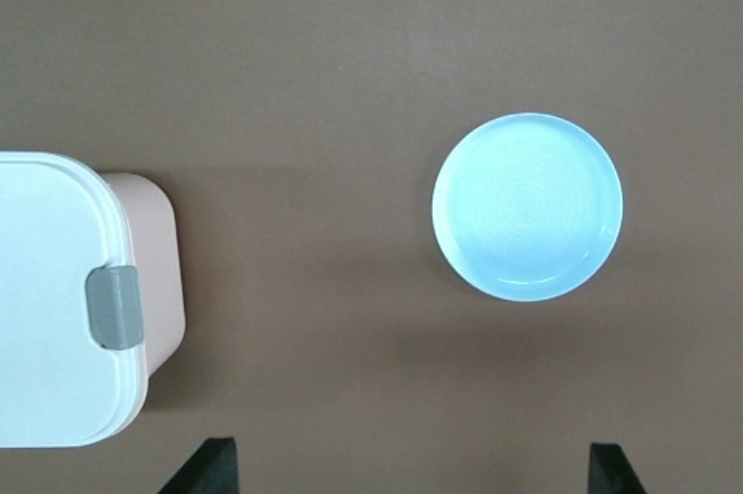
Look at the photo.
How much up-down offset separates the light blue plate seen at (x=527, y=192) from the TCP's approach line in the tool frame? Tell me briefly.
2.2in up relative to the gripper axis.
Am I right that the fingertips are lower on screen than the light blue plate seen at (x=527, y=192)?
Yes.
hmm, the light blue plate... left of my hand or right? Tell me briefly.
Right.
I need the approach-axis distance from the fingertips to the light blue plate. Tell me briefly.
Approximately 17.1in.
